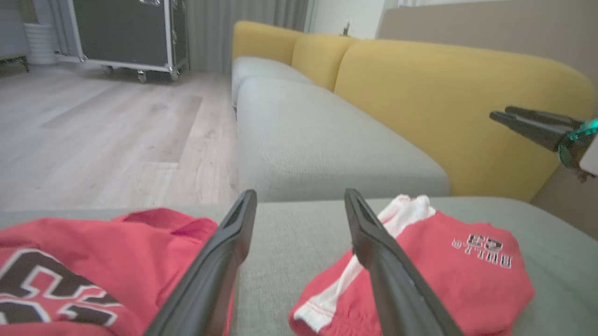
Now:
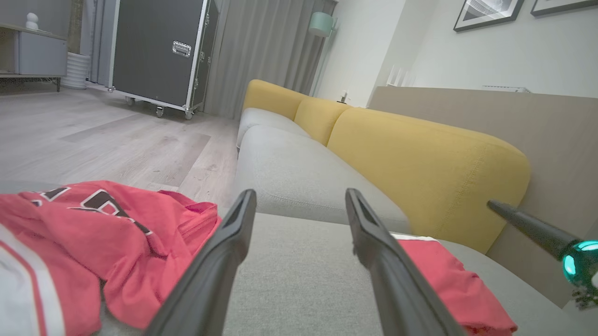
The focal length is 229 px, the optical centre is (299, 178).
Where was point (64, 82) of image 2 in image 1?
[32, 60]
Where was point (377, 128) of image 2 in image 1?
[396, 63]
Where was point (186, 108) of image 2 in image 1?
[169, 68]
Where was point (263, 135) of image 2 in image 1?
[260, 89]
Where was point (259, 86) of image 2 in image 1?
[246, 28]
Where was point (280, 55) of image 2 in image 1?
out of view
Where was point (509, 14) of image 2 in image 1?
out of view
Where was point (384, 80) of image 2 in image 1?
[394, 1]
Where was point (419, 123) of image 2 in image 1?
[451, 50]
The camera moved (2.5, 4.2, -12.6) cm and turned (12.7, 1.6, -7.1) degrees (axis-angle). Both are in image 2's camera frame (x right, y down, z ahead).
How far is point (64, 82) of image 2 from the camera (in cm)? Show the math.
In image 1: (32, 60)
Lens distortion: too large to triangulate
Estimated depth ≈ 218.9 cm
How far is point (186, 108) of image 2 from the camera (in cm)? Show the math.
In image 1: (169, 68)
Lens distortion: small
Without the rotation = (169, 68) rotated by (-12.7, -1.6, 7.1) degrees = (182, 110)
Shift in x = 182 - 186 = -4 px, too small to triangulate
Estimated depth ≈ 227.5 cm
